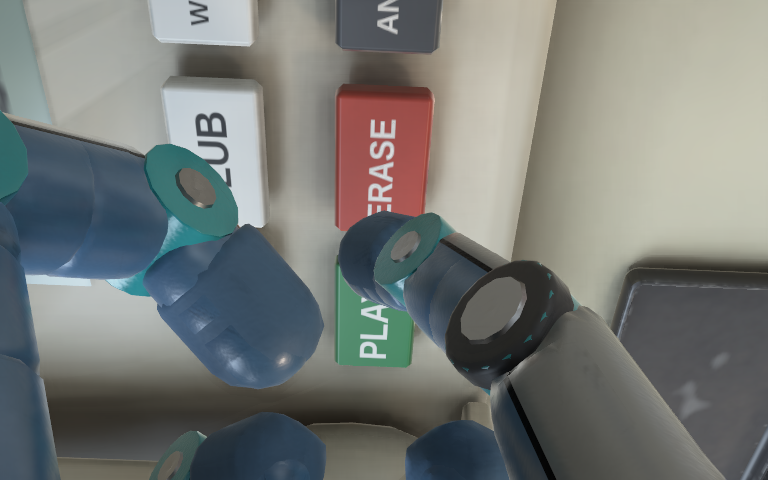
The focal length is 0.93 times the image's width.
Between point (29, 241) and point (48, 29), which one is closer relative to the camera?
point (29, 241)

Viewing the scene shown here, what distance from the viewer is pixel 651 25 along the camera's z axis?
0.599 feet

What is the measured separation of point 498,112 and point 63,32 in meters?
0.091

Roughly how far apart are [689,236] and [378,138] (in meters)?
0.120

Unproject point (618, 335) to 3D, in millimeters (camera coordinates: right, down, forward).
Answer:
(75, 31, 231)

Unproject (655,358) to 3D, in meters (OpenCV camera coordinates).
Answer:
(0.092, 0.040, 0.244)

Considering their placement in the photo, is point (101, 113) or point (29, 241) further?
point (101, 113)

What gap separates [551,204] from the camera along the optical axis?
213 mm

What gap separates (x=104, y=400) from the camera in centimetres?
20.6

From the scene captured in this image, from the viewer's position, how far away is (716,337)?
238 millimetres

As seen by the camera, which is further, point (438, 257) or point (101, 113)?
point (101, 113)

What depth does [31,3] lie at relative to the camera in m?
0.142

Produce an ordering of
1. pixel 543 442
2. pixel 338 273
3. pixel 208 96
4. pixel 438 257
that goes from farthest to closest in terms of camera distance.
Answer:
pixel 338 273 > pixel 208 96 > pixel 438 257 > pixel 543 442

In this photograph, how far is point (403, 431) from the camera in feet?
0.695

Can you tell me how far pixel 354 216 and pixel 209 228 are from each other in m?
0.078

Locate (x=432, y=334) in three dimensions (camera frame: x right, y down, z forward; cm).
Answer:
(0.6, 1.2, 9.3)

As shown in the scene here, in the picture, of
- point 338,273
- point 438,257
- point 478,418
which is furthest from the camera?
point 478,418

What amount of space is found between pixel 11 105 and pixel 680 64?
0.162 meters

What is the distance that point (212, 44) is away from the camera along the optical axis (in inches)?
5.44

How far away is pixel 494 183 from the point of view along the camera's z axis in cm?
16.4

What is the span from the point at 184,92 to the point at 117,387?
0.100 m

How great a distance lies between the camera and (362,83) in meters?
0.150

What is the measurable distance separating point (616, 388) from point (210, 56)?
11.3 centimetres
